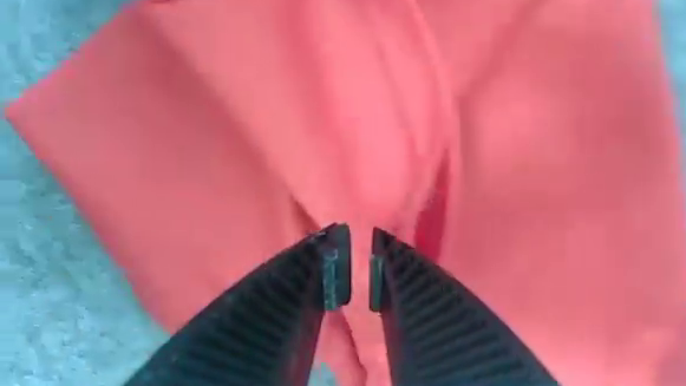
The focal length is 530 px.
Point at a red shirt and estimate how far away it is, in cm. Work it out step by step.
Pixel: (533, 165)
Edge pixels: (37, 154), (679, 154)
Size in the image = 679 − 37 = 642 px
Actual size ≈ 20.9 cm
Distance = focal length × actual size ÷ size in the image = 530 × 20.9 ÷ 642 = 17.3 cm
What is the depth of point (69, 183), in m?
0.172
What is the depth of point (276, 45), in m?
0.150
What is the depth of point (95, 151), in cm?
16.9
